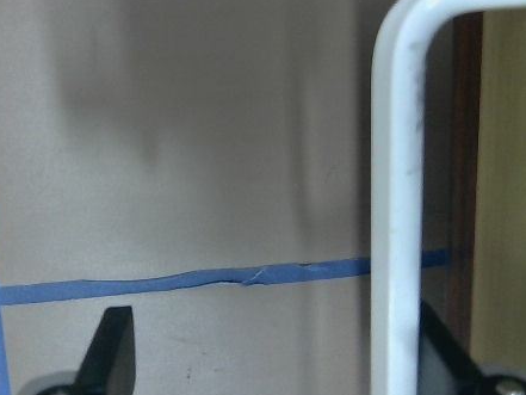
In the wrist camera view, aligning the jaws with the white handle at (395,199) takes a move of 3 cm to the right and 5 cm up.
The z-distance from the camera to the white handle at (395,199) is 12 cm.
